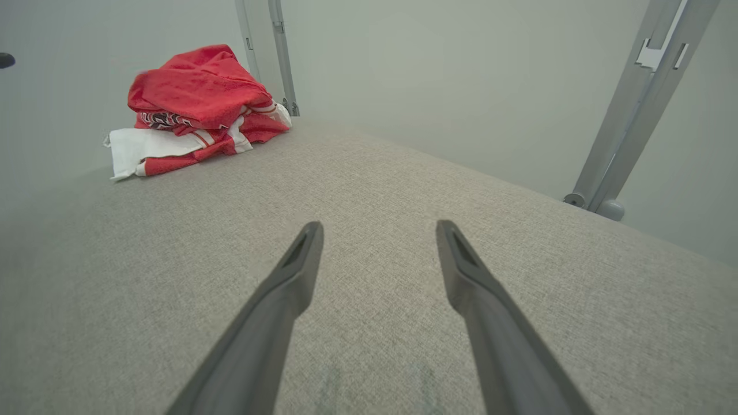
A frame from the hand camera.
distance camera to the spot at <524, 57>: 477 millimetres
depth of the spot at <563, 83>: 457 millimetres
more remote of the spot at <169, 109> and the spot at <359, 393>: the spot at <169, 109>
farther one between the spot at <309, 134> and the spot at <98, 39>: the spot at <98, 39>
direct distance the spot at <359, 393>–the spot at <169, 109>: 386 millimetres
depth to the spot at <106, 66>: 617 millimetres
